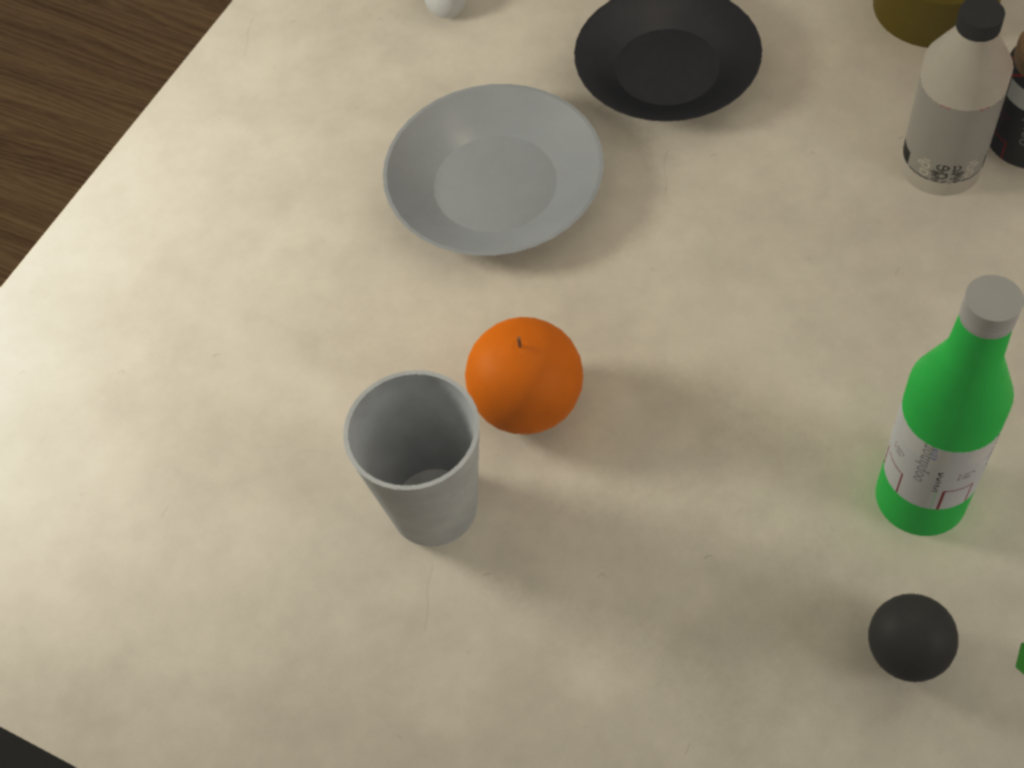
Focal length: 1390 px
is the plate at (668, 57) nearer to camera compared to the bottle at (951, 414)
(Y/N)
N

So how far away from us is the ball at (913, 637) in this picture? A rough figure will do. Reply in plain English.
By my estimate, the ball at (913, 637) is 83 centimeters from the camera.

Is the spot at pixel (815, 168) nearer to the point the photo was taken from than the spot at pixel (933, 625)? (Y/N)
N

camera distance: the spot at pixel (900, 69) less than the spot at pixel (514, 415)? (Y/N)
N

How much is the distance from the spot at pixel (815, 168) to the ball at (913, 637)? A rough figure will do. Reply in plain English.
Between the spot at pixel (815, 168) and the ball at (913, 637), the distance is 41 centimeters.

Estimate depth: the spot at pixel (963, 126). A rough figure will do. Reply in plain English.
The spot at pixel (963, 126) sits 99 centimeters from the camera.

